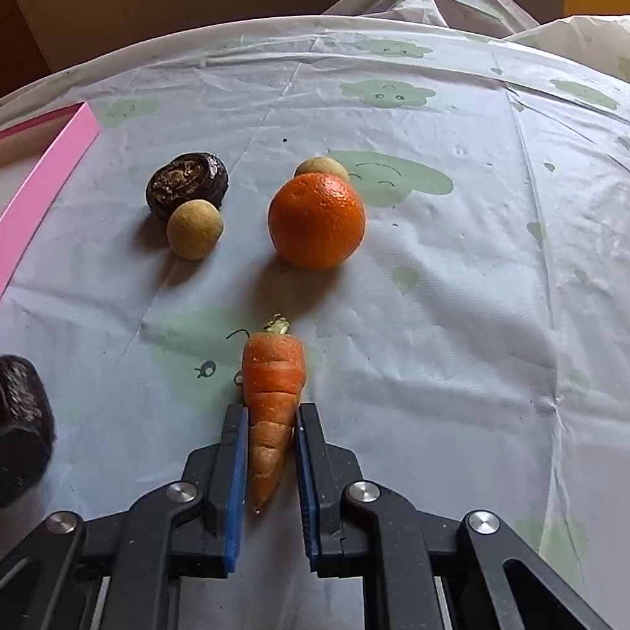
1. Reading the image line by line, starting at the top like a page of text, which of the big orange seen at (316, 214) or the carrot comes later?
the carrot
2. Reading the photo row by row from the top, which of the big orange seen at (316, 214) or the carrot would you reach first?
the big orange
